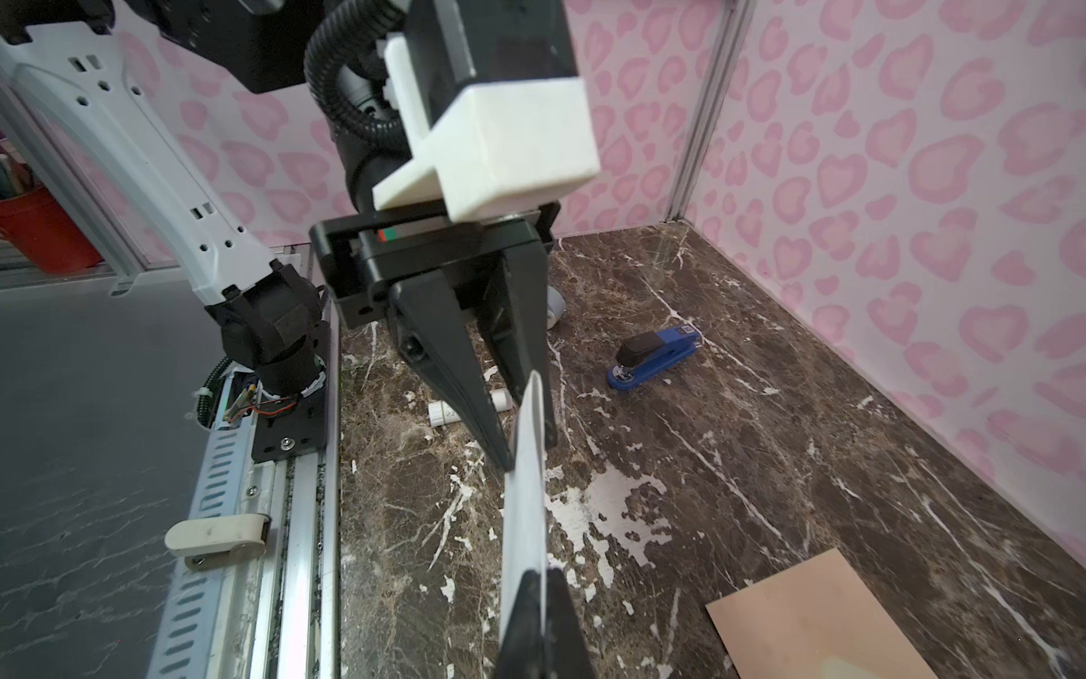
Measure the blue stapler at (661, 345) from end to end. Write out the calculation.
Physical span ≈ 14.3 cm
Edge pixels: (607, 376), (694, 328)
Span in pixels = √((694 - 607)² + (376 - 328)²) = 99 px
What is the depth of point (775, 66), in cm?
64.1
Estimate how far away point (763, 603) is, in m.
0.345
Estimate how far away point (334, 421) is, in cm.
44.3
